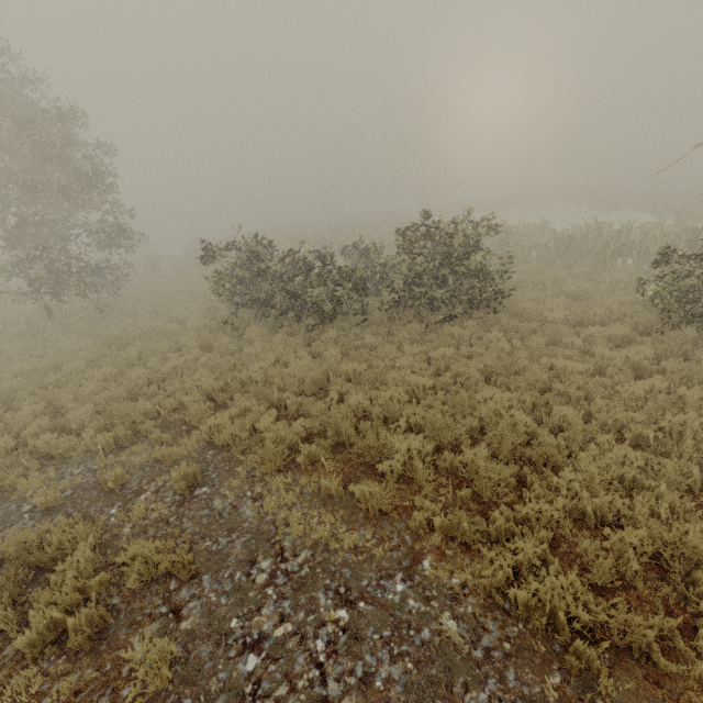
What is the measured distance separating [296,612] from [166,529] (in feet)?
8.67

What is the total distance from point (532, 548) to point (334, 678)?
8.52 ft

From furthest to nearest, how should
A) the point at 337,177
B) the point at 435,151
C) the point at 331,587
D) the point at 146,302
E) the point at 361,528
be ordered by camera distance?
the point at 337,177
the point at 435,151
the point at 146,302
the point at 361,528
the point at 331,587

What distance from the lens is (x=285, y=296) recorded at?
474 inches

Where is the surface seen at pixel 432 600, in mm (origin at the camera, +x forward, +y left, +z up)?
(4137, -950, -2928)

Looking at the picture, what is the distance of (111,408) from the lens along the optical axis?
8.02 meters

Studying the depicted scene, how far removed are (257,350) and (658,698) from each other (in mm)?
10043

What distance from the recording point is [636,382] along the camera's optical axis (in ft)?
21.4

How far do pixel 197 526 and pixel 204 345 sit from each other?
26.1 ft

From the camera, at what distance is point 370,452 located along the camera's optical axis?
20.4 ft

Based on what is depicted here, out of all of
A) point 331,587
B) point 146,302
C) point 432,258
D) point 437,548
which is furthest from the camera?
point 146,302

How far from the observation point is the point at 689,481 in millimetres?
4855

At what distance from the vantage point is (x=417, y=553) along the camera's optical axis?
4.69 meters

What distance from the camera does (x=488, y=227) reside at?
37.7ft

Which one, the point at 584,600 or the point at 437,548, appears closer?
the point at 584,600

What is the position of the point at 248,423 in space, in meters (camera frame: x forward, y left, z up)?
(7.46, 2.18, -1.53)

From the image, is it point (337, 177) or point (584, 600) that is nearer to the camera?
point (584, 600)

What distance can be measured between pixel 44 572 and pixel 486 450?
268 inches

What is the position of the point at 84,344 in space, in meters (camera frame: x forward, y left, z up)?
(13.95, 10.61, 0.28)

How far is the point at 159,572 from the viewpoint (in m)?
4.43

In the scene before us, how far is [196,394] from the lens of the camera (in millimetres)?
8898

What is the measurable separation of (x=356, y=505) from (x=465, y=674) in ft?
7.96
